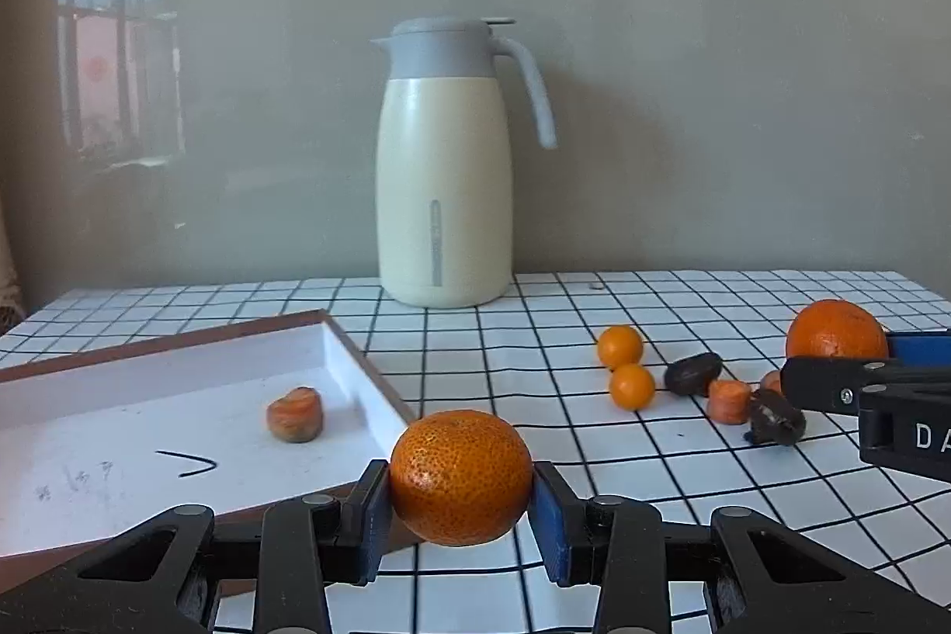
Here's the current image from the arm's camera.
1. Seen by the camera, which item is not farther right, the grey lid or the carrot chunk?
the carrot chunk
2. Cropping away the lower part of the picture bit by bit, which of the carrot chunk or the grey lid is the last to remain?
the grey lid
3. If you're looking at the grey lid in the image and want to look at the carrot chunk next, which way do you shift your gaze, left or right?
left
